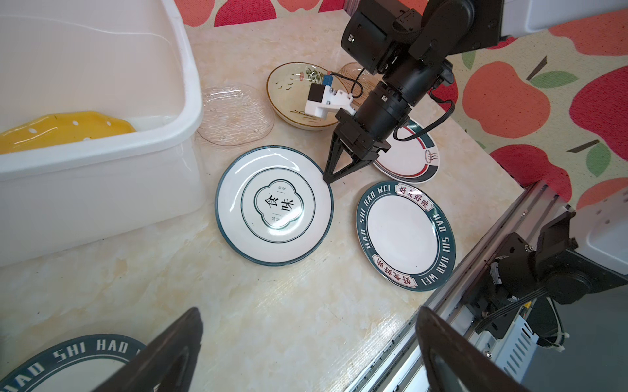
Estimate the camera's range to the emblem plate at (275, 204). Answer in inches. 14.2 inches
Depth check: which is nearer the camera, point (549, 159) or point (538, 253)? point (538, 253)
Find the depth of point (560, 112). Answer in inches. 18.2 inches
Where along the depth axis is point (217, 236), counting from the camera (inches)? 12.6 inches
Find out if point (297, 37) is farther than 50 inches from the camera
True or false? false
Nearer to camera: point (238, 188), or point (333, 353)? point (333, 353)
